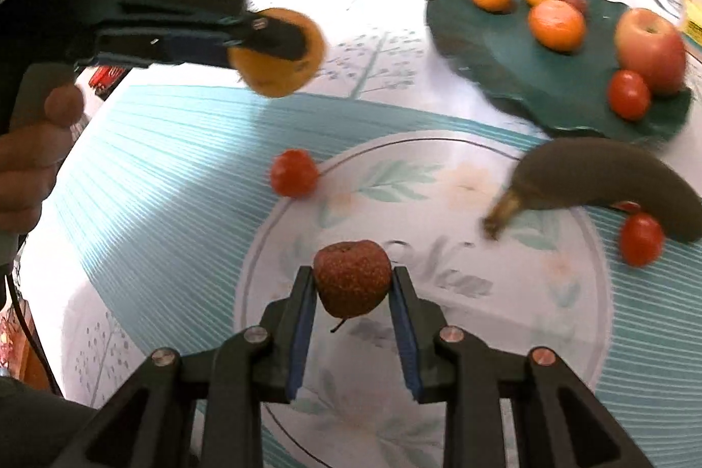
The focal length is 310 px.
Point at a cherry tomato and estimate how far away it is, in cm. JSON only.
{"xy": [292, 175], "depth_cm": 17.1}
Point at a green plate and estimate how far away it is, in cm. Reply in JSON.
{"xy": [558, 90], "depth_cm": 17.3}
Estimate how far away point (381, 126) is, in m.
0.20
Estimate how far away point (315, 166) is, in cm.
18.0
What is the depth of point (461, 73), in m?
0.21
